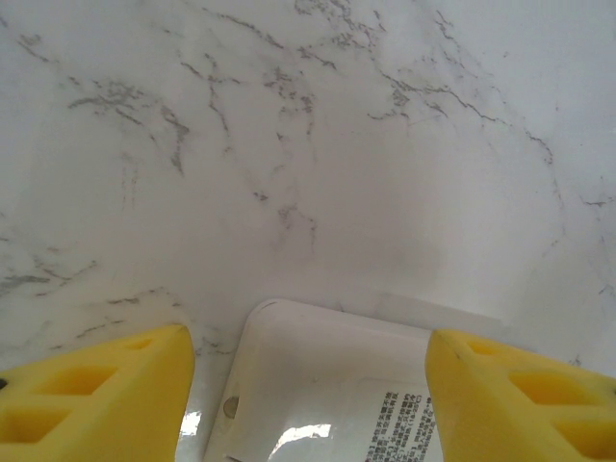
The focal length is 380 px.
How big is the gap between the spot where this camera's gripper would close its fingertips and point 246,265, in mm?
26

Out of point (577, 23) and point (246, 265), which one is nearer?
point (246, 265)

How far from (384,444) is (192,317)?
60mm

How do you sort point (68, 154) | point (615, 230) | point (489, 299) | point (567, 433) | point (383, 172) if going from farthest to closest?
point (615, 230), point (489, 299), point (383, 172), point (68, 154), point (567, 433)

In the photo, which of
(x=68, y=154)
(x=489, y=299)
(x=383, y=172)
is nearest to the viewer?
(x=68, y=154)

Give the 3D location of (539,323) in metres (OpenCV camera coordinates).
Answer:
(0.092, 0.037, 0.148)

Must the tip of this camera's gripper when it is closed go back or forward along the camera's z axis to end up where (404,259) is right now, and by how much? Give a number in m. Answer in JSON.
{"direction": "forward", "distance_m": 0.022}

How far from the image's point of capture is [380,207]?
111 mm

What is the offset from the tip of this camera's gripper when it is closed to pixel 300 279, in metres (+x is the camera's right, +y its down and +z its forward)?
(-0.003, -0.016, 0.008)

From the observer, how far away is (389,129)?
0.357ft

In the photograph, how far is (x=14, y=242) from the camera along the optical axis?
0.252 feet

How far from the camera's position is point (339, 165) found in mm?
104

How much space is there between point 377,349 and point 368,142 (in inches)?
2.22

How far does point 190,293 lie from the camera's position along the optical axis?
0.09 m

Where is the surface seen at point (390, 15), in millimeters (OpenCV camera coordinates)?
(23, -60, 104)

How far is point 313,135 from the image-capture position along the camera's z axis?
0.10m

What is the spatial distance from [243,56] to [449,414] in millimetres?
95

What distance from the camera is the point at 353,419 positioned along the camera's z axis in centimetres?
9.4

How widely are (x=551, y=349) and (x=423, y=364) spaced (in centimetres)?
8.7

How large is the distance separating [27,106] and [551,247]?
16.9 cm

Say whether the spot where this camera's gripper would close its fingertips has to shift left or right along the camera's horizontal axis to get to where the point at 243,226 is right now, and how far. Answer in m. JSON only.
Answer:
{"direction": "left", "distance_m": 0.017}

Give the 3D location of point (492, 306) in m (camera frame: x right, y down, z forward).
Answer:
(0.067, 0.028, 0.136)

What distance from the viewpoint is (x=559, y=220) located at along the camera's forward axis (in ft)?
0.47

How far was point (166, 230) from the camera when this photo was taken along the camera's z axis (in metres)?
0.09

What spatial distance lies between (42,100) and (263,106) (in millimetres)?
46

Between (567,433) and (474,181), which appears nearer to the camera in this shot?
(567,433)

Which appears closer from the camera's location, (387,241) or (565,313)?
(387,241)
